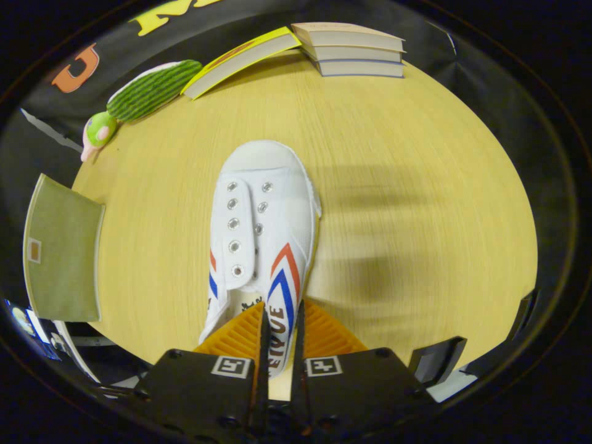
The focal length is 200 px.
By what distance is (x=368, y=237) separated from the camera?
6.58 inches

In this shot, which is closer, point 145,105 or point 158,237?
point 158,237

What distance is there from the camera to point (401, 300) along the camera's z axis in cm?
14.3

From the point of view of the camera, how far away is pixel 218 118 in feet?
0.88

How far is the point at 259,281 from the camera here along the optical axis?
0.14 metres

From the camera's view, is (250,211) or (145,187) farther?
(145,187)

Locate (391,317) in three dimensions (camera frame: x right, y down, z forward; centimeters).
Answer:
(8.3, 9.1, 14.0)

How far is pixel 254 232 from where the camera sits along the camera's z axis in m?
0.14

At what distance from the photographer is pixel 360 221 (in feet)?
0.57

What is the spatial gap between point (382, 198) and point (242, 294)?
0.507 ft

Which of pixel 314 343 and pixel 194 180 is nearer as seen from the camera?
pixel 314 343

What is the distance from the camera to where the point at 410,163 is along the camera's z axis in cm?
18.4

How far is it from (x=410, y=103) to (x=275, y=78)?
0.24 meters

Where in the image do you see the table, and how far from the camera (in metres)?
(405,185), 0.177 metres

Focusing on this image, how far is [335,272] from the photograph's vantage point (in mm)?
161

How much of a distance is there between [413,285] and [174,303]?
0.25m

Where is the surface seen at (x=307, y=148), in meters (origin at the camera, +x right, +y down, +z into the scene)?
(0.014, -0.093, 0.211)

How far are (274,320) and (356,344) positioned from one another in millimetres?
57

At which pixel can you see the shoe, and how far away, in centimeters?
(263, 234), 13.8 centimeters

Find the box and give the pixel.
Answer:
[63, 259]
